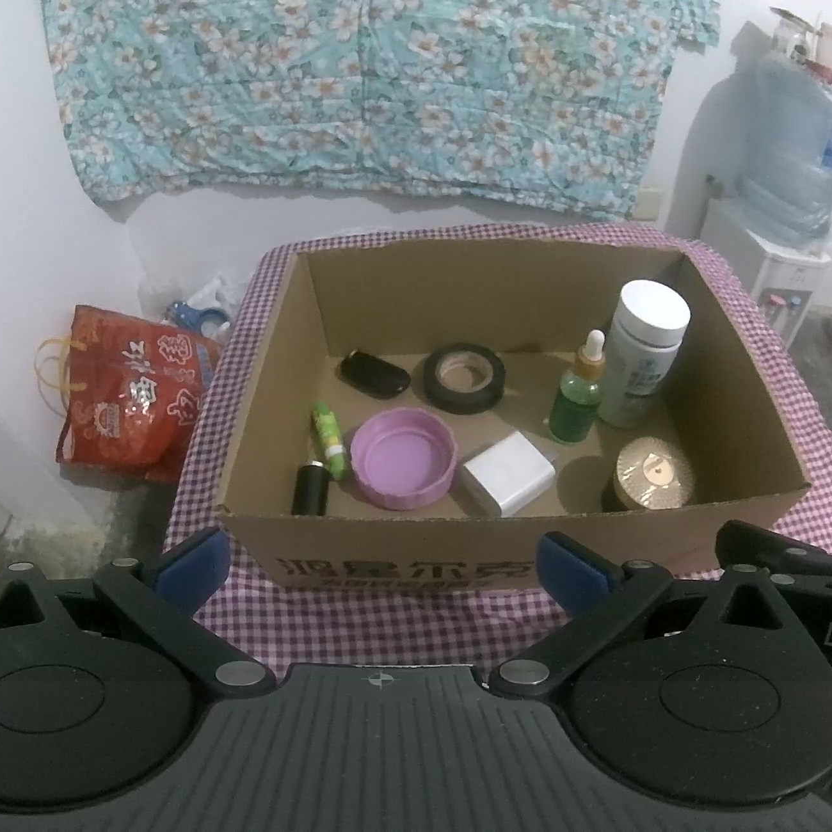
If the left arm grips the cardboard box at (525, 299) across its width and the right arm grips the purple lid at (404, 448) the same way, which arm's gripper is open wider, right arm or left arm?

Left arm

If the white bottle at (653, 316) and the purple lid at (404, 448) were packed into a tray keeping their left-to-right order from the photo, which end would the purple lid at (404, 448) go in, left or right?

Left

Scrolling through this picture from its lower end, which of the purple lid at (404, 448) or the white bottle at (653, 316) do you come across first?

The purple lid

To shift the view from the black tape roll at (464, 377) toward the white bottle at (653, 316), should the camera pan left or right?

Right

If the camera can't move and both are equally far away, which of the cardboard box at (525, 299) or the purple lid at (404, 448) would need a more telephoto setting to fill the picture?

The purple lid

